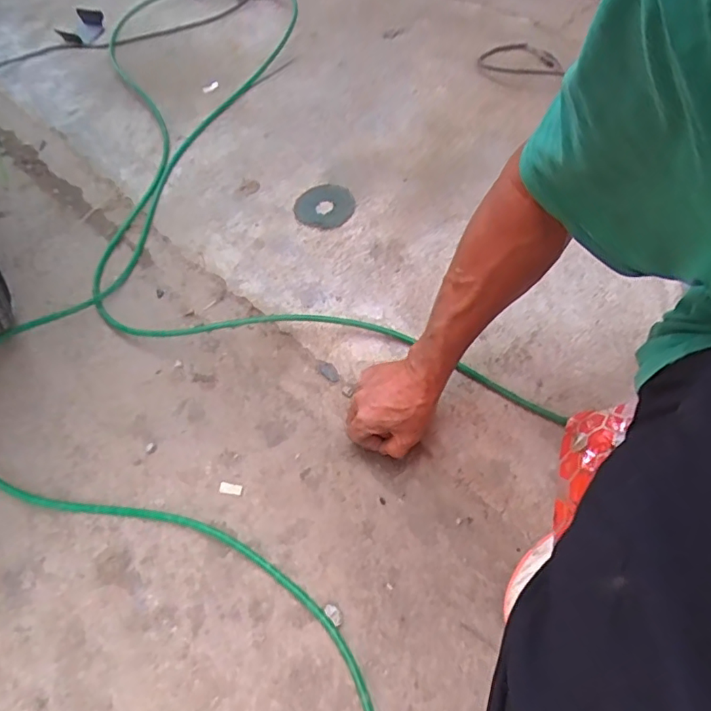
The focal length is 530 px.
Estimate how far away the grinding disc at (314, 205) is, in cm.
83.1
